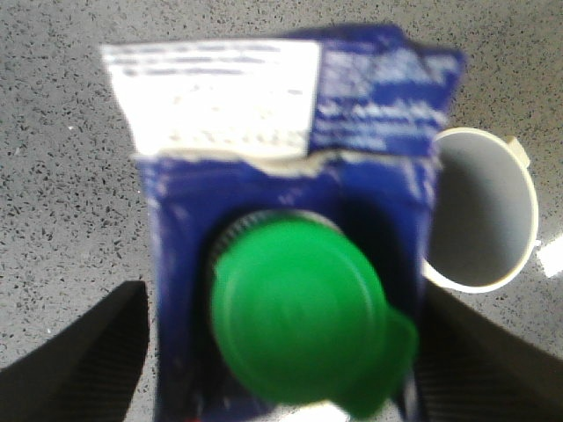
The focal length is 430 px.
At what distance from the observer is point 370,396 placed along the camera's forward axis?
0.087 metres

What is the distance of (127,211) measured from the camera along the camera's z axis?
26.1cm

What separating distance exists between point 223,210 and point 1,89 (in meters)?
0.223

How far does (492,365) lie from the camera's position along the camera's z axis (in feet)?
0.237

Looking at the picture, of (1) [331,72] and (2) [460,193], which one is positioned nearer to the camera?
(1) [331,72]

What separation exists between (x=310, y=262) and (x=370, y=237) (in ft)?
0.066

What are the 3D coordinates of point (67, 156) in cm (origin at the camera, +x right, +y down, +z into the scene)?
(-12.6, -2.1, 25.4)

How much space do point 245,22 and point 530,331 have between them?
1.041 ft

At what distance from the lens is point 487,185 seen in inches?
9.67

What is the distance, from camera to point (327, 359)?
0.081m

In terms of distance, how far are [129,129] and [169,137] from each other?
0.195 m

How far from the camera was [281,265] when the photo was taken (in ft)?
0.264

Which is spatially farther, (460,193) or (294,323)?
(460,193)

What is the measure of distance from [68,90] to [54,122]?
0.021 metres

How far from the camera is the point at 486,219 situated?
248 mm

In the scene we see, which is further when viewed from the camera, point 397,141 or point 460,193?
point 460,193

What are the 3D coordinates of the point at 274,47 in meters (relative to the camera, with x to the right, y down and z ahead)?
(-0.002, -0.029, 0.086)

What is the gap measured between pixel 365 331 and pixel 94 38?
0.841 feet

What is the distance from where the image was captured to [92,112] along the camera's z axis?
0.858 ft

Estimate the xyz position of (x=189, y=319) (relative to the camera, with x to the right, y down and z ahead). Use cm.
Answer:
(-1.9, 2.7, 9.1)

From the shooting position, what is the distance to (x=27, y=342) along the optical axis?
0.237 m
